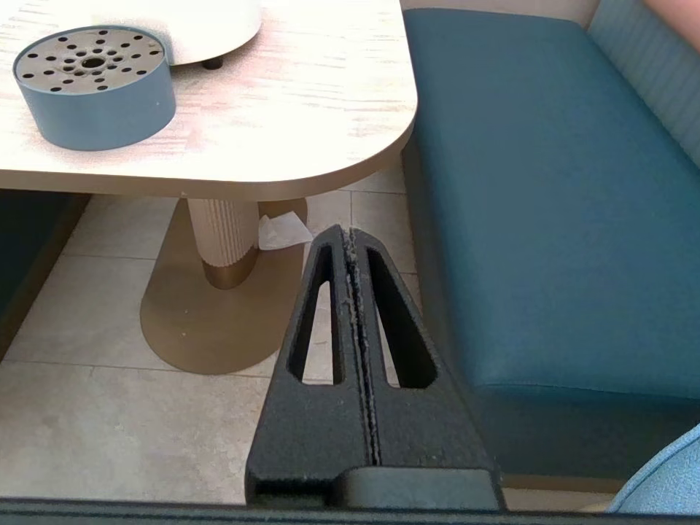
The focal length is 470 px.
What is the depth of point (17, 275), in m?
1.064
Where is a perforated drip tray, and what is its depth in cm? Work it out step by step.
Pixel: (91, 59)
Opposite edges: (15, 74), (162, 46)
Size in pixels = sqrt((162 - 15)**2 + (74 - 46)**2) = 150 px
Physical size ~ 11.7 cm
Depth = focal length * physical size / size in pixels = 470 * 11.7 / 150 = 36.7 cm
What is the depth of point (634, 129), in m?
0.936
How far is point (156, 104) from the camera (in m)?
0.382
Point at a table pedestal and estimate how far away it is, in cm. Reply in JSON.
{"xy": [221, 292], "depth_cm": 120.7}
